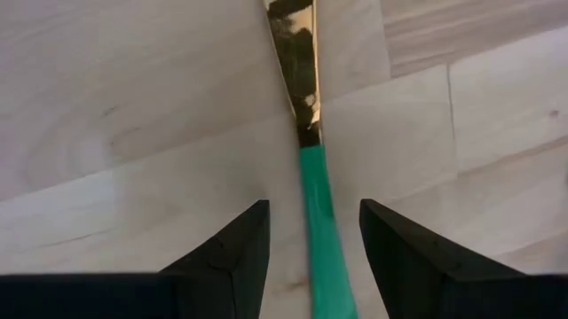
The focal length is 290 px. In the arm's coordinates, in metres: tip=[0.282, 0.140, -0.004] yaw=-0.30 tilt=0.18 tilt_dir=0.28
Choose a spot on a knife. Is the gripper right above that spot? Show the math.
Knife: pixel (306, 133)
Going straight down, the gripper lands at: (313, 210)
Gap right in the image: about -0.004 m
Gap up in the image: about 0.029 m
Image right, in the arm's axes = (cos(yaw), sin(yaw)) = (cos(-0.30), sin(-0.30)) = (0.955, -0.296)
Image up, in the arm's axes = (-sin(yaw), cos(yaw)) = (0.296, 0.955)
Move = gap right * image right + gap up * image up = -0.004 * (0.955, -0.296) + 0.029 * (0.296, 0.955) = (0.005, 0.029) m
Target = tip + move = (0.282, 0.140) + (0.005, 0.029) = (0.287, 0.169) m
Length of the move = sqrt(0.005^2 + 0.029^2) = 0.029 m
Lined up (within 0.02 m)? 0.029 >= 0.02, so no
